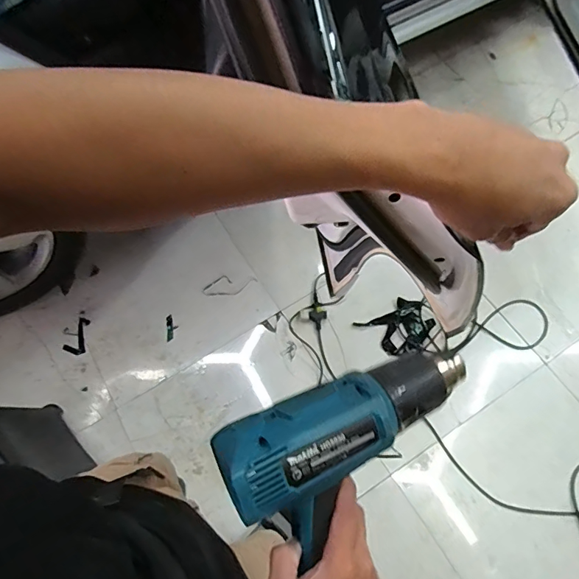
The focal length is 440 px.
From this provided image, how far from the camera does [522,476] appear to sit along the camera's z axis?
126.3 centimetres

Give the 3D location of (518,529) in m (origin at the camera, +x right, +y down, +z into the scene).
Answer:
(0.613, 0.642, 1.184)

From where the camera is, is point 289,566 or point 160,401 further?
point 160,401

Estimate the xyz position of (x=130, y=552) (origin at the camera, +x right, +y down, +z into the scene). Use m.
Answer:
(-0.128, 0.211, 0.354)

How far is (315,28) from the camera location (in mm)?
283

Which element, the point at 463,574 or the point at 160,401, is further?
the point at 160,401

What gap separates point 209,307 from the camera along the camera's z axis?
4.940 feet

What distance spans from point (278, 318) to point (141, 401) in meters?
0.510

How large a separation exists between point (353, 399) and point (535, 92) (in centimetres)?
201.2

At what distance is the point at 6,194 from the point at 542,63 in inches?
89.79

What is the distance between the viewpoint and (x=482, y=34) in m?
1.992

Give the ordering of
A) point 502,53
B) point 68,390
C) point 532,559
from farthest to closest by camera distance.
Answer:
point 502,53
point 68,390
point 532,559

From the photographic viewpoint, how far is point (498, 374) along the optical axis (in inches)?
54.41

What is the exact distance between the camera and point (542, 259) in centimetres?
151.5

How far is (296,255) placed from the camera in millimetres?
1489

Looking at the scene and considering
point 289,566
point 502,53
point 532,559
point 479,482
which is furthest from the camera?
point 502,53

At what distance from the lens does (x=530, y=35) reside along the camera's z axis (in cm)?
193.4

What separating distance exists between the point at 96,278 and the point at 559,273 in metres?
1.585

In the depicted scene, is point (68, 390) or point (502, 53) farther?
point (502, 53)

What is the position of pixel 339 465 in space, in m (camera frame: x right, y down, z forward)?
(0.039, 0.135, 0.338)

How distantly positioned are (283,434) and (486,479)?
1.174 m

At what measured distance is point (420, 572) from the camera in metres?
1.124

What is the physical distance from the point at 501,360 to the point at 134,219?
1420 mm
